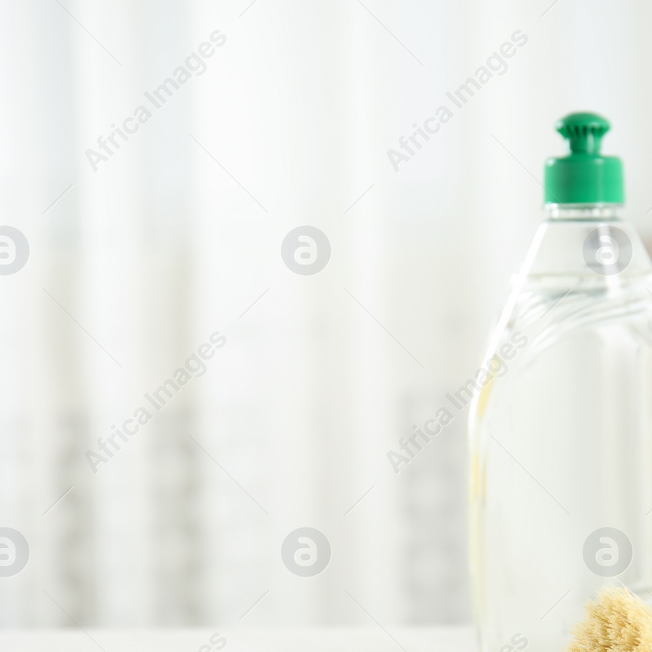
Query: Does the green bottle cap have a width larger than 5 cm? (yes/no)
Result: no
Query: Report the depth value at the green bottle cap.
Result: 60.3 cm or so.
